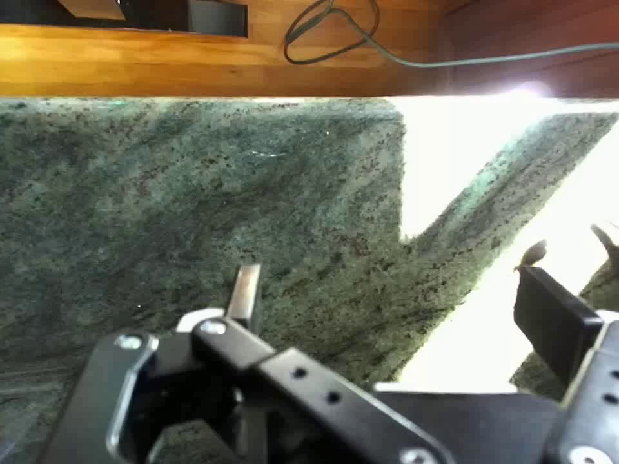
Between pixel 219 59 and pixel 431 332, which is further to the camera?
pixel 219 59

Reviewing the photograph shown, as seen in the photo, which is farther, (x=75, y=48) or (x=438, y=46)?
(x=438, y=46)

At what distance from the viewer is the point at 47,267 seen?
0.350 m

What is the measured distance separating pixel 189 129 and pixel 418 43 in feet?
3.954

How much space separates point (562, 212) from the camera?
1.476 ft

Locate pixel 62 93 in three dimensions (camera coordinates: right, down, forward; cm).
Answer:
(-59.8, -33.7, 113.3)

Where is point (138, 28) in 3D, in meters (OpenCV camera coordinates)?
(-0.365, -0.435, 1.002)

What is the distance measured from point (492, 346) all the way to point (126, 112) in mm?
386

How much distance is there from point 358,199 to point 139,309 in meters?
0.199

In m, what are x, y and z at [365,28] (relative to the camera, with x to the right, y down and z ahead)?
(0.157, -0.568, 1.328)

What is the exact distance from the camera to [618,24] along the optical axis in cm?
105.8

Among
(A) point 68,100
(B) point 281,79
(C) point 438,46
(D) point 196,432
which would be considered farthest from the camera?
(C) point 438,46

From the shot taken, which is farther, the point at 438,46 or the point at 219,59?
the point at 438,46

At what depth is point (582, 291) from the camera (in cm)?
47.4

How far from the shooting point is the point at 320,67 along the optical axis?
4.196 feet

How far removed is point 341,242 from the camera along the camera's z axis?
40.2 centimetres

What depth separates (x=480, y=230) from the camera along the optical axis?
433 millimetres

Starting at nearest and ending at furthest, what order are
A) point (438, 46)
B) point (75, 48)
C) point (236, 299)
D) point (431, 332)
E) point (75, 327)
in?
point (236, 299) → point (75, 327) → point (431, 332) → point (75, 48) → point (438, 46)

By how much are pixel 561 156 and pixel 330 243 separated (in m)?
0.230

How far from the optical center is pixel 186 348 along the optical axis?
11.3 centimetres

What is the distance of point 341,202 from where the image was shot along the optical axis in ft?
1.299

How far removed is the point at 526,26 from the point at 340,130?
44.27 inches

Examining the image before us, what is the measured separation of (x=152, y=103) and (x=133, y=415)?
12.02 inches
